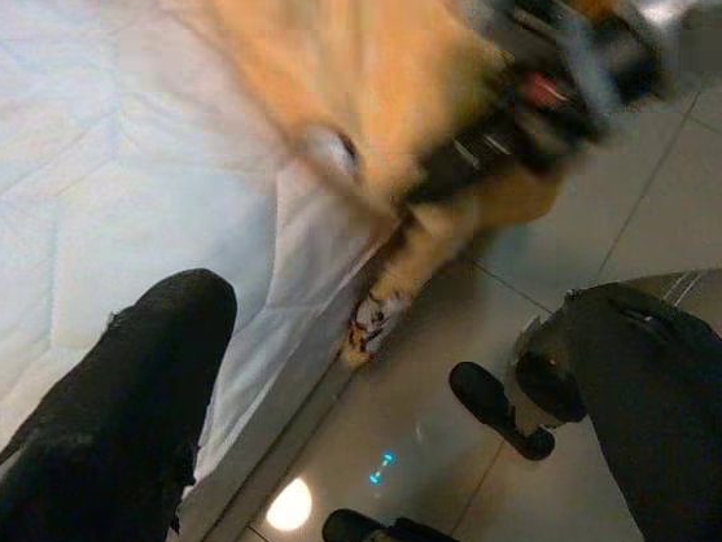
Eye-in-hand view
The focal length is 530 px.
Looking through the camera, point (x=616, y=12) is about 9.0in away.
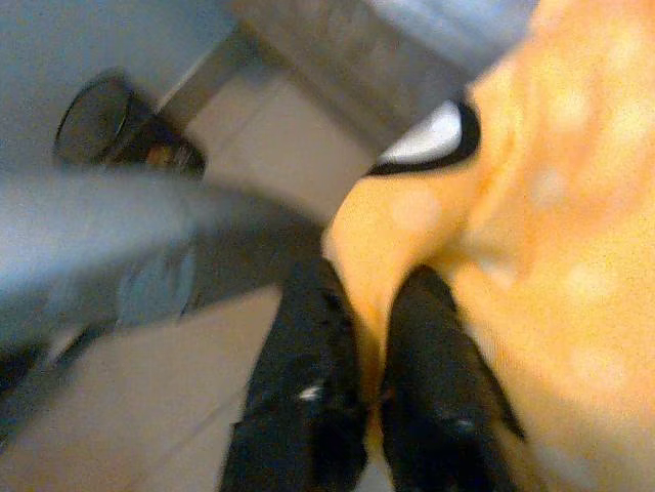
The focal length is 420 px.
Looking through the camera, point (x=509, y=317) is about 3.3in away.
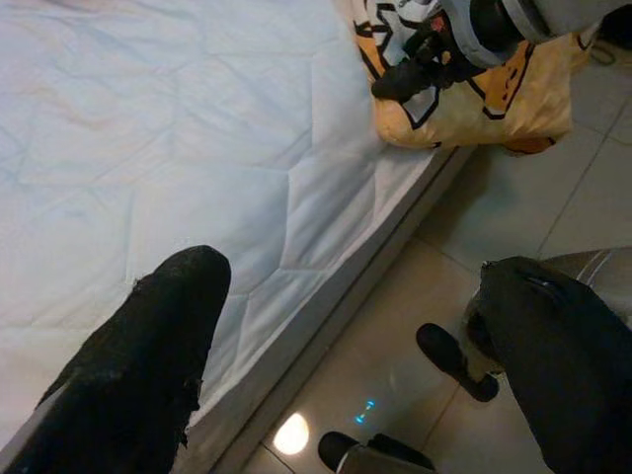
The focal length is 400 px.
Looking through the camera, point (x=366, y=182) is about 15.4in away.
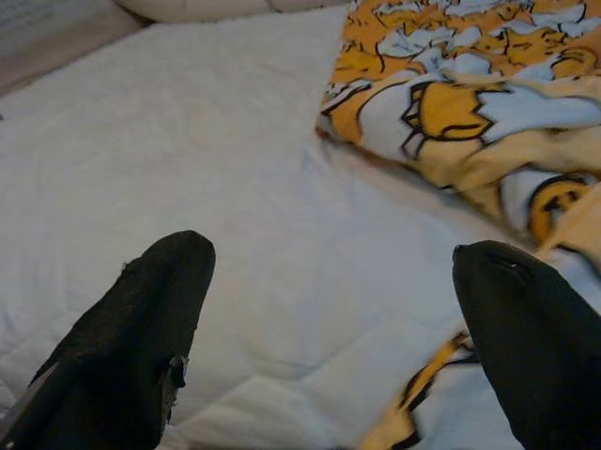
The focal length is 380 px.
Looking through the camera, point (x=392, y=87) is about 16.2in away.
